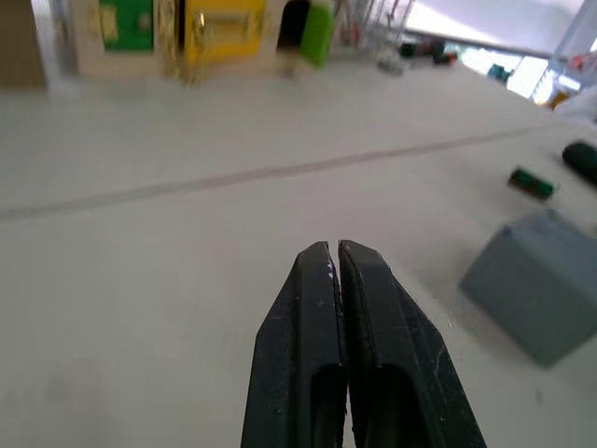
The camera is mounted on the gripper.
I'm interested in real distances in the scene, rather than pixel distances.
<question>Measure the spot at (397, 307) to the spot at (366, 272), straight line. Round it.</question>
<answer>1 cm</answer>
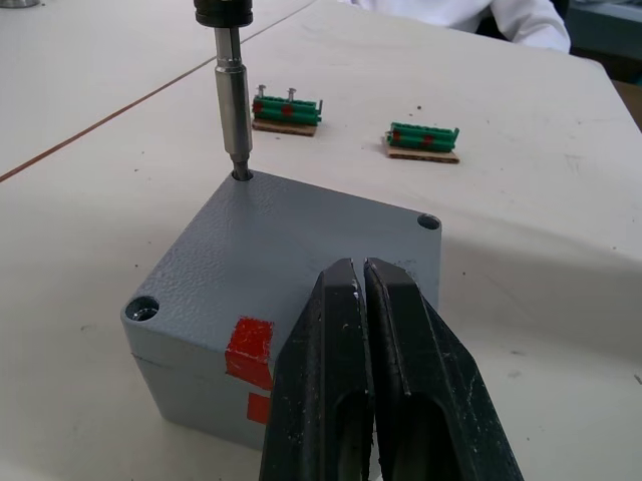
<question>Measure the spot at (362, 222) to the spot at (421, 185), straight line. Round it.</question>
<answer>13 cm</answer>
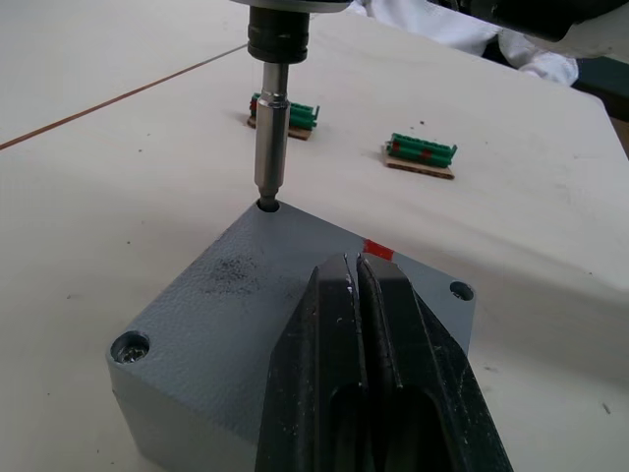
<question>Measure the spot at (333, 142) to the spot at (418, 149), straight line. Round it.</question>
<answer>6 cm</answer>
